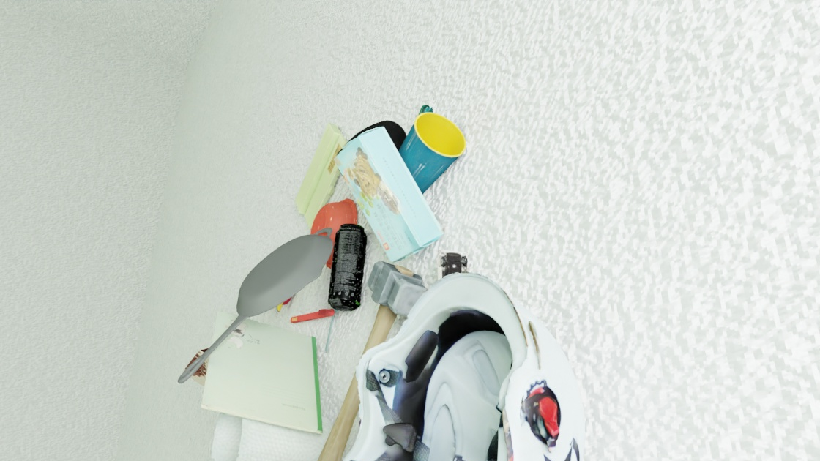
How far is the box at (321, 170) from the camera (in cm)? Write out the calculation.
Edge pixels: (341, 131), (304, 218)
Physical size ≈ 18.8 cm
Size in the image = √((341 - 304)² + (218 - 131)²) = 95 px
Focal length ≈ 670 px
Distance from the camera = focal length · physical size / size in the image = 670 · 18.8 / 95 = 132.6 cm
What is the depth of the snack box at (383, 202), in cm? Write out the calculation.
Edge pixels: (354, 138), (418, 250)
Physical size ≈ 17.7 cm
Size in the image = √((418 - 354)² + (250 - 138)²) = 129 px
Distance from the camera = focal length · physical size / size in the image = 670 · 17.7 / 129 = 91.9 cm
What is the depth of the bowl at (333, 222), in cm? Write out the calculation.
Edge pixels: (357, 212), (326, 264)
Physical size ≈ 10.9 cm
Size in the image = √((357 - 326)² + (264 - 212)²) = 61 px
Distance from the camera = focal length · physical size / size in the image = 670 · 10.9 / 61 = 119.7 cm
